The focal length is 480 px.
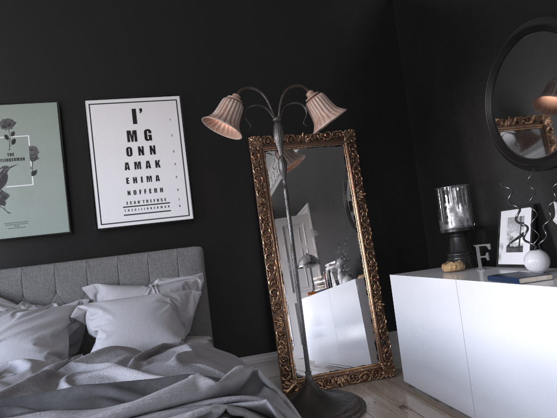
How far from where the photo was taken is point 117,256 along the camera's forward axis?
12.4ft

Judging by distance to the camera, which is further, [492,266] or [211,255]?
[211,255]

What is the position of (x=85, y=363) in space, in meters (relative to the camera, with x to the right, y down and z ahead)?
(-1.03, 0.77, 2.58)

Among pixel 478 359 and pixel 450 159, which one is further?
pixel 450 159

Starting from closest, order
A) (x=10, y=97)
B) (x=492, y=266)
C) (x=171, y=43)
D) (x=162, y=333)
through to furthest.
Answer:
(x=162, y=333), (x=492, y=266), (x=10, y=97), (x=171, y=43)

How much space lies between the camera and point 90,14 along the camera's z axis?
13.2 feet

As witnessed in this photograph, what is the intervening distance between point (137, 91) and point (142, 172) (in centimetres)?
71

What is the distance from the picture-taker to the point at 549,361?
2252 mm

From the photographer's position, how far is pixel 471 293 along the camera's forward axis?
279 centimetres

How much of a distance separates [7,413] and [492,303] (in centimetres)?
233

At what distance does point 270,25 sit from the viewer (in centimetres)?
436

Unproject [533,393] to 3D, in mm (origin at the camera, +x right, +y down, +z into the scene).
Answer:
(1259, 863, 2378)

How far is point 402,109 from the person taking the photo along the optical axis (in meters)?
4.57

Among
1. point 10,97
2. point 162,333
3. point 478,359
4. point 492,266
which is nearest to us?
point 478,359

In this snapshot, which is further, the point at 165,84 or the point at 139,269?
the point at 165,84

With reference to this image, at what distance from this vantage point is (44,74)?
12.9 ft

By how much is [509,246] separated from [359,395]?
5.14 ft

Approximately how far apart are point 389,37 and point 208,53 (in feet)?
5.72

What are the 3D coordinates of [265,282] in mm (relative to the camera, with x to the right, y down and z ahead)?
(-115, 548, 4161)

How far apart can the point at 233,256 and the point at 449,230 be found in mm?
1760

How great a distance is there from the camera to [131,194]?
3.94 m

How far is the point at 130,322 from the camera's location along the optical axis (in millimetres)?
3178

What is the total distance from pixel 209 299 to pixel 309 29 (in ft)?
8.53
